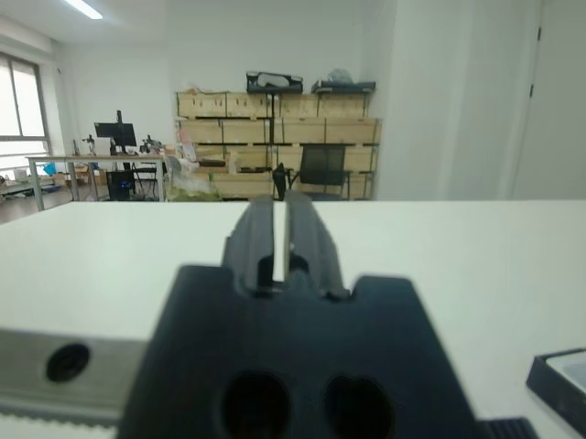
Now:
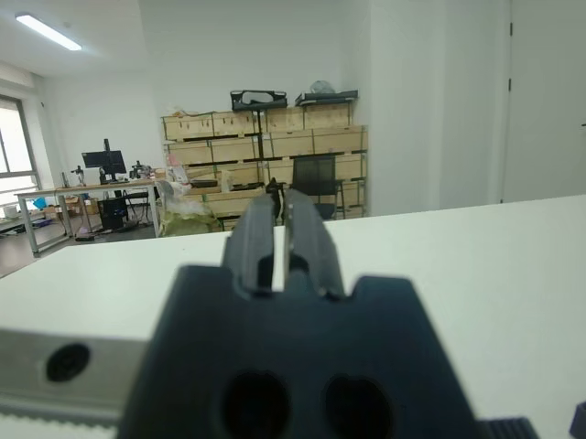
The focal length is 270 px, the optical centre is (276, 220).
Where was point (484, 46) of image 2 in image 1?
[510, 47]
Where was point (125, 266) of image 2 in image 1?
[126, 221]
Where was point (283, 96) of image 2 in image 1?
[299, 82]
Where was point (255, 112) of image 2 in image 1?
[269, 96]
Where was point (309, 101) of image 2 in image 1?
[326, 88]
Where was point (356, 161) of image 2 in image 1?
[366, 154]
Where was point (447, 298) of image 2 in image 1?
[427, 268]
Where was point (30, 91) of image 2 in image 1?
[48, 56]
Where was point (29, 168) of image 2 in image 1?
[42, 134]
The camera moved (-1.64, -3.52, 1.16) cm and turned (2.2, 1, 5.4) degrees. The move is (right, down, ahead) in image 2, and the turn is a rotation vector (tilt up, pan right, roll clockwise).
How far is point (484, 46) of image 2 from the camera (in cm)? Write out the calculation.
Match in image 1: (510, 47)
Lens distortion: too large to triangulate
Depth by eye ≈ 222.4 cm
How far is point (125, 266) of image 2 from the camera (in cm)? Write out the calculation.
Match in image 1: (126, 221)
Lens distortion: small
Without the rotation = (126, 221) rotated by (-2.2, -1, -5.4) degrees = (121, 246)
Shift in y = 246 - 266 = -20 px
Pixels from centre = 246 - 220 = 26 px
Depth = (focal length × move down - pixels from centre × move ahead) / shift = (270 × (-3.52) - 26 × 1.16) / (-20) = (-950.4 - 30.16) / (-20) = -980.56 / (-20) = 49.0 cm
